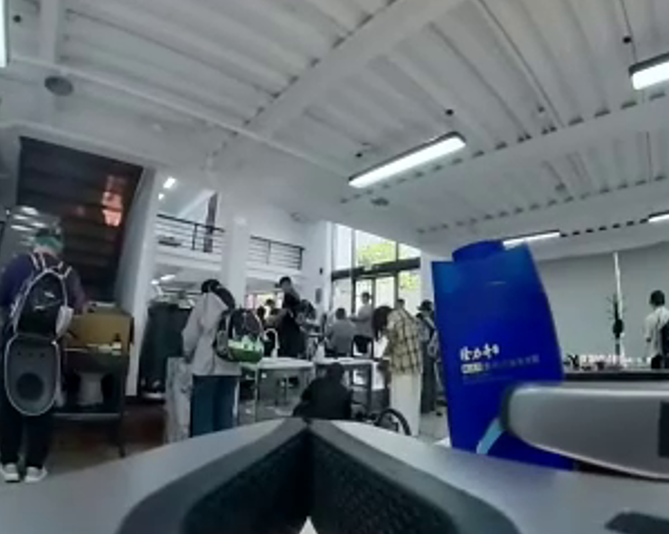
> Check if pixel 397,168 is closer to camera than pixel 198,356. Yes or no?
No.
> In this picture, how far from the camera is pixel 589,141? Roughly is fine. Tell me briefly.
2.5 m.
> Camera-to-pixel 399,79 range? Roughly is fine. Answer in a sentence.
It's roughly 2.2 m from the lens.
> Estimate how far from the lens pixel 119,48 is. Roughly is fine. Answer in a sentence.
It's about 1.8 m away.
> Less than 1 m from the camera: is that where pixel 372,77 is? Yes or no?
No.
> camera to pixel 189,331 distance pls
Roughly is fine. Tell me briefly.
2.4 m.
